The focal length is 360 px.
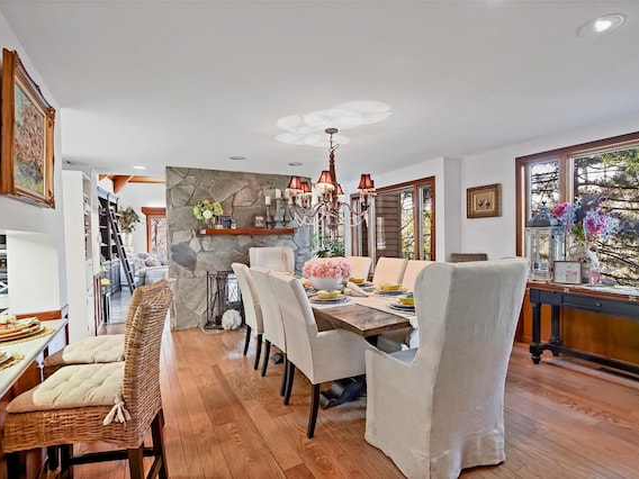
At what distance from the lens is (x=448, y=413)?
5.72 feet

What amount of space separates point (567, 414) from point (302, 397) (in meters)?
1.88

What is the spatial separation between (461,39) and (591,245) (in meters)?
2.43

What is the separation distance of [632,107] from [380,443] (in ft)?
10.6

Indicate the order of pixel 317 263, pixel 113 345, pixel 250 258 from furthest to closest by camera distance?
pixel 250 258 → pixel 317 263 → pixel 113 345

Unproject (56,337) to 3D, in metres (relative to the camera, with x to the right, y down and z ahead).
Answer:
(-1.66, 0.62, 2.34)

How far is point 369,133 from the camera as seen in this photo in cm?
347

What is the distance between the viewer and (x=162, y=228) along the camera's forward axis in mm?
10375

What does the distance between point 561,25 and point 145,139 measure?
141 inches

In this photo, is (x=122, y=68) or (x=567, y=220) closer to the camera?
(x=122, y=68)

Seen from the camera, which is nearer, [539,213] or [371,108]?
[371,108]

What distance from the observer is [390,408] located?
1.96 m

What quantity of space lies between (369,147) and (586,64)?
2.24m

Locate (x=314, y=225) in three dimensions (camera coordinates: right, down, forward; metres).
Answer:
(-0.09, -0.27, 6.91)

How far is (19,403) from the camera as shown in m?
1.42

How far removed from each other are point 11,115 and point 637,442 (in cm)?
370

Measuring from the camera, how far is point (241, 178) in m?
5.57

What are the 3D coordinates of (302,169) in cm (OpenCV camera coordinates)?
(-26, -106, 542)

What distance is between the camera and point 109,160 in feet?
15.4

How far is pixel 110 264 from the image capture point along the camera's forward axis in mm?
7312

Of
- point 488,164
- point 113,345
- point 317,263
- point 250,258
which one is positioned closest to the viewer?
point 113,345

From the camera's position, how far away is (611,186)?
3.37 metres

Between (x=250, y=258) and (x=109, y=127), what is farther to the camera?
(x=250, y=258)
